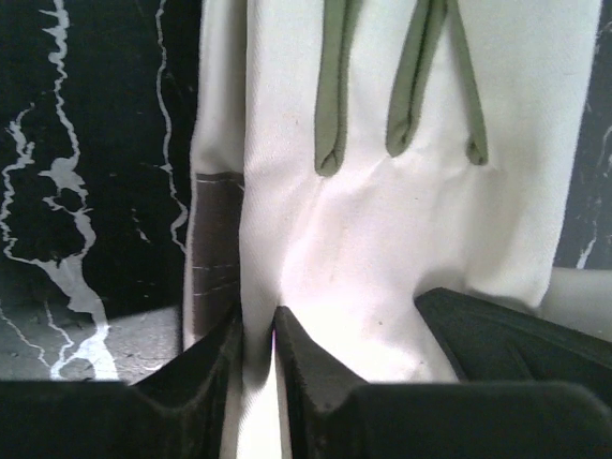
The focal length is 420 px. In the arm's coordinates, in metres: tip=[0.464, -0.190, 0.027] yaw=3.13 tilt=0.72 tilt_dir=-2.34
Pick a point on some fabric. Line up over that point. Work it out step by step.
Fabric: at (358, 222)
Where the gripper would land: (258, 313)
Gap right in the picture ≈ 0.041 m
Gap up in the picture ≈ 0.028 m
Picture right, in the arm's axes = (cos(yaw), sin(yaw)) = (cos(3.13), sin(3.13)) = (-1.000, 0.012)
Picture up, in the arm's axes = (-sin(yaw), cos(yaw)) = (-0.012, -1.000)
Move = gap right × picture right + gap up × picture up = 0.041 × (-1.000, 0.012) + 0.028 × (-0.012, -1.000) = (-0.041, -0.028) m
Target = tip + move = (0.464, -0.190) + (-0.041, -0.028) = (0.423, -0.218) m
Distance to move = √((-0.041)² + (-0.028)²) = 0.050 m
Lined up before moving (within 0.02 m)? 0.050 ≥ 0.02, so no
